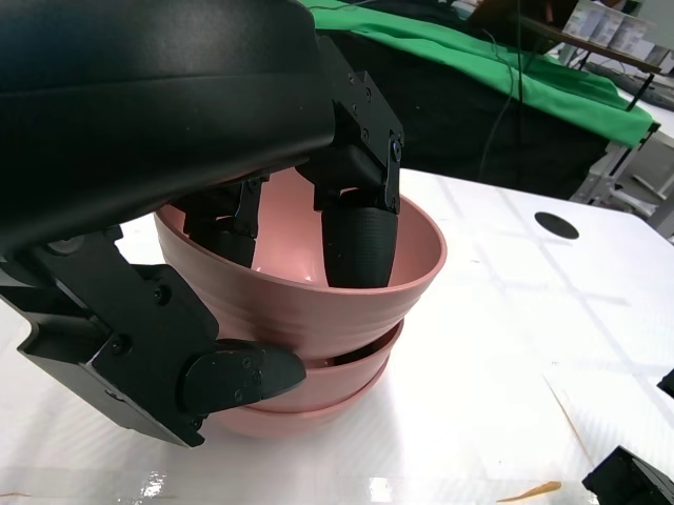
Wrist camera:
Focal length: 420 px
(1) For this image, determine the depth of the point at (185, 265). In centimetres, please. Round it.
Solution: The point at (185, 265) appears at a camera distance of 13 cm.
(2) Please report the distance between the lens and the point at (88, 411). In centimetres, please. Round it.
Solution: The point at (88, 411) lies at roughly 21 cm from the camera.
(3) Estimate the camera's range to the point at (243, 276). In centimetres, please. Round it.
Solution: The point at (243, 276) lies at roughly 12 cm from the camera.
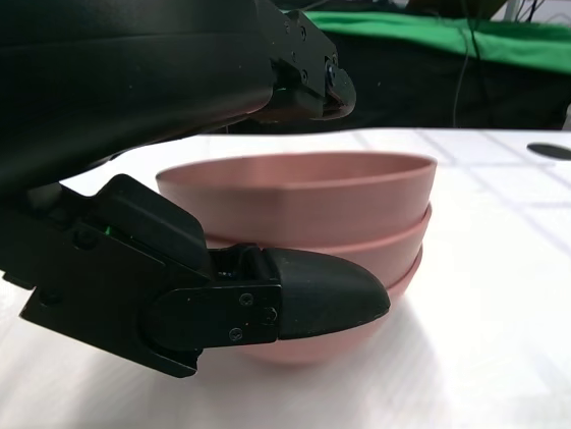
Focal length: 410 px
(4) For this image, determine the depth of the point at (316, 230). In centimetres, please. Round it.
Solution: The point at (316, 230) appears at a camera distance of 13 cm.
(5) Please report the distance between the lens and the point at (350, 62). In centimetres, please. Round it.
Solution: The point at (350, 62) lies at roughly 75 cm from the camera.
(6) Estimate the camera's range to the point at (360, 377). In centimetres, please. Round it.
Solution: The point at (360, 377) lies at roughly 19 cm from the camera.
